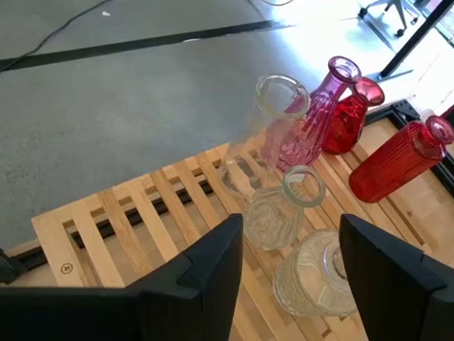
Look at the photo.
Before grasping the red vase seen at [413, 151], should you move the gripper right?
Yes
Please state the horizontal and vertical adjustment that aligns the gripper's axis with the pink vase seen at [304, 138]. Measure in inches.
You'd move 1.5 in right and 1.2 in down.
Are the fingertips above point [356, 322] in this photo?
Yes.
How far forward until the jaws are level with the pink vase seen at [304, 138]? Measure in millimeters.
Roughly 249 mm ahead of the tips.
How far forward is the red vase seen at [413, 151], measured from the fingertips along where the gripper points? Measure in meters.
0.231 m along the approach axis.
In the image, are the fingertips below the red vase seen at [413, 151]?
Yes.
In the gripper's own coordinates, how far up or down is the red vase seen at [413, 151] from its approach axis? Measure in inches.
Shift 1.5 in down.
